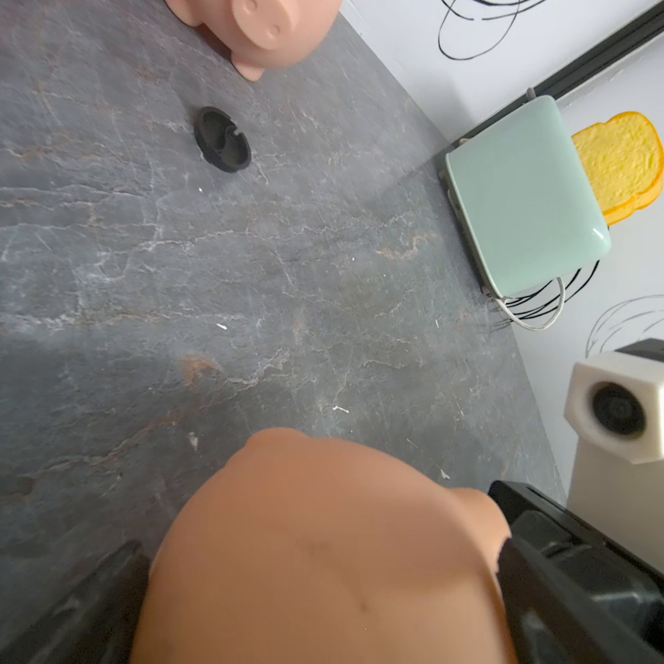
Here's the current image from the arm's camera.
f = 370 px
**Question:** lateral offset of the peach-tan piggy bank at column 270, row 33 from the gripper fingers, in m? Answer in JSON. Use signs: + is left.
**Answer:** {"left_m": 0.028}

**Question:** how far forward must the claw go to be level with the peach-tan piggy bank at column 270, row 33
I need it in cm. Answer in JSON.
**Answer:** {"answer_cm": 19.5}

